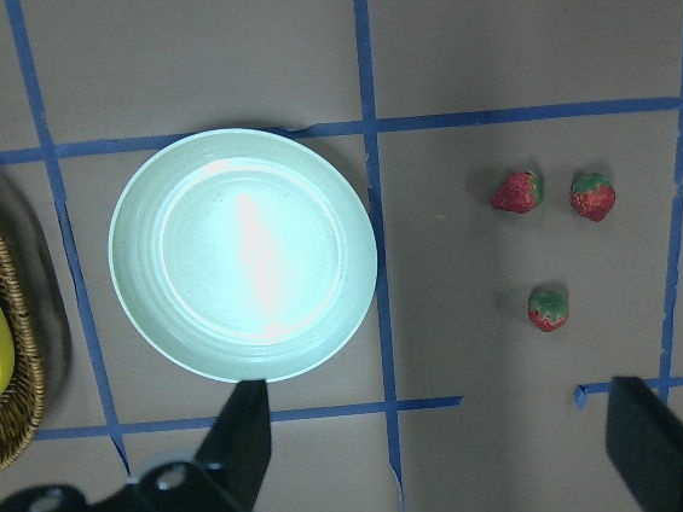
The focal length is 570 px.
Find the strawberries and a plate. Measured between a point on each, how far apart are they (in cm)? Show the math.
Strawberries: pixel (549, 309), depth ≈ 44.0 cm
Plate: pixel (242, 254), depth ≈ 43.7 cm
Offset in the image plane ≈ 24.2 cm
Depth offset = 44.0 - 43.7 = 0.3 cm
Distance = sqrt(offset in the image plane^2 + depth offset^2) = sqrt(24.2^2 + 0.3^2) = 24.2 cm
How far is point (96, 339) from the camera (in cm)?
45.9
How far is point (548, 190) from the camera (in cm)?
44.0
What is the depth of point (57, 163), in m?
0.42
